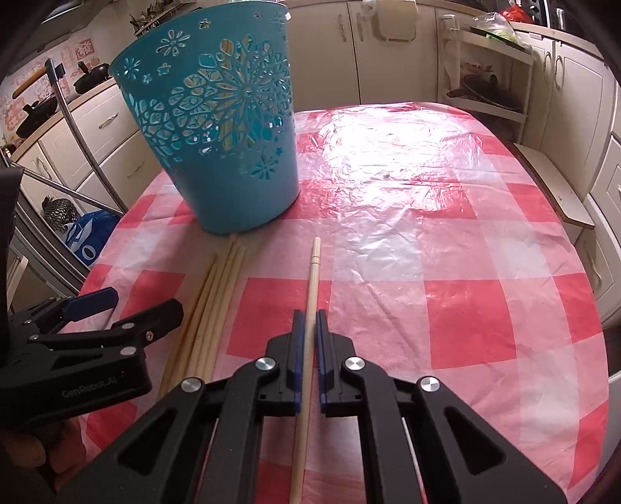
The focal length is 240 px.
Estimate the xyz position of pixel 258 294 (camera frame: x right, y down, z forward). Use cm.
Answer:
(-3.3, 2.2, 14.7)

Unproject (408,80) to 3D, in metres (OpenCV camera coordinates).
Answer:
(0.433, -0.796, 0.769)

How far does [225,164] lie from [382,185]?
0.424 ft

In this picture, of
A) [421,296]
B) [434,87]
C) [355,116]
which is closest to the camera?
[421,296]

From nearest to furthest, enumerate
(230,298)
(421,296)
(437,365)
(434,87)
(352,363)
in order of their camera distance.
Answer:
(352,363) < (437,365) < (421,296) < (230,298) < (434,87)

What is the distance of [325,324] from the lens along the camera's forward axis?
0.366ft

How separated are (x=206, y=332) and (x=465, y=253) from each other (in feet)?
0.58

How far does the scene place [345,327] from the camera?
12.5cm

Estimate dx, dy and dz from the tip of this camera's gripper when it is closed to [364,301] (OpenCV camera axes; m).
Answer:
(0.030, -0.012, 0.003)

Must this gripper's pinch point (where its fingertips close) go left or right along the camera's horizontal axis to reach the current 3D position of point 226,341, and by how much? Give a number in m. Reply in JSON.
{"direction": "left", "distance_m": 0.051}

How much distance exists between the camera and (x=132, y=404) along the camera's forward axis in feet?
0.34

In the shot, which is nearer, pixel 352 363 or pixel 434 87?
pixel 352 363

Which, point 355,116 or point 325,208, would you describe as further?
point 355,116

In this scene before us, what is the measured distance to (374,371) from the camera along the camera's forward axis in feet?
0.24

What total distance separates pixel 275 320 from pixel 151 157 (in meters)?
1.41

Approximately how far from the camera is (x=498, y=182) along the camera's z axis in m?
0.17

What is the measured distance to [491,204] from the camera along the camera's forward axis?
0.517 ft

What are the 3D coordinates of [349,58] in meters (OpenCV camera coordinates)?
(0.169, -0.873, 0.748)

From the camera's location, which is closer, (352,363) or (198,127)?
(352,363)

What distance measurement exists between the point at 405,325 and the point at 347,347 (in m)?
0.04

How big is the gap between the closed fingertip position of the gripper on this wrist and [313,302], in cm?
1.3

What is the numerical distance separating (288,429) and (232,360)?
0.05 meters

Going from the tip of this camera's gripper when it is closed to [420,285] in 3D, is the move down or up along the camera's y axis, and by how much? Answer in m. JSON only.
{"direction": "up", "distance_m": 0.021}

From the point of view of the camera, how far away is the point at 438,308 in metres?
0.12

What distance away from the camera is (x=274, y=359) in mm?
81

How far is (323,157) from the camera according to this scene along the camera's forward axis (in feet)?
0.77

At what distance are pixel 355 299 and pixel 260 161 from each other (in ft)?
0.35
